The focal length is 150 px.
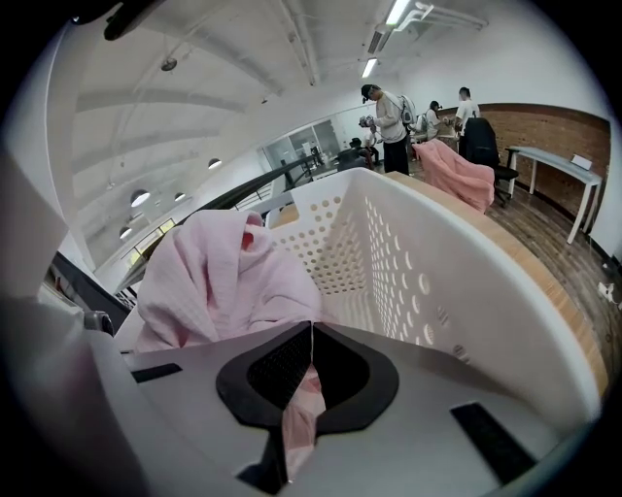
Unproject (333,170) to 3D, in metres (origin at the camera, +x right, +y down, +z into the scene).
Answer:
(0.285, -1.049, 1.812)

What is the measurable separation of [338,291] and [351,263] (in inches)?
2.61

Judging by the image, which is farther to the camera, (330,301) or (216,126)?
(216,126)

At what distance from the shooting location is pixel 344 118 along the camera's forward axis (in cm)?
405.1

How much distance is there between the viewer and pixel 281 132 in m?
4.30

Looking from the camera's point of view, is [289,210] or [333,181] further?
[289,210]

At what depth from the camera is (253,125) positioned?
3960mm

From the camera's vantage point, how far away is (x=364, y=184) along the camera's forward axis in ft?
0.41

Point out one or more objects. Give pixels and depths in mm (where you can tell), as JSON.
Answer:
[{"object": "garment", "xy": [224, 273]}, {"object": "basket", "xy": [428, 262], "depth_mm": 55}]

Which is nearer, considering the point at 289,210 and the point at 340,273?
the point at 340,273

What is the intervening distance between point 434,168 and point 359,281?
1.30 m

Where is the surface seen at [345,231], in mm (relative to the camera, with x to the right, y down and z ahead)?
(43, -22, 186)

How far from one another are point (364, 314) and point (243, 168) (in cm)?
610.7

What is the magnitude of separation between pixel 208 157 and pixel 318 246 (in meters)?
6.35

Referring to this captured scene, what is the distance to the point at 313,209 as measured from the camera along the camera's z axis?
176 mm

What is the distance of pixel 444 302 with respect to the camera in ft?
0.15

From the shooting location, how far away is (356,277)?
224 mm

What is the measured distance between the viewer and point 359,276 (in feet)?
0.73
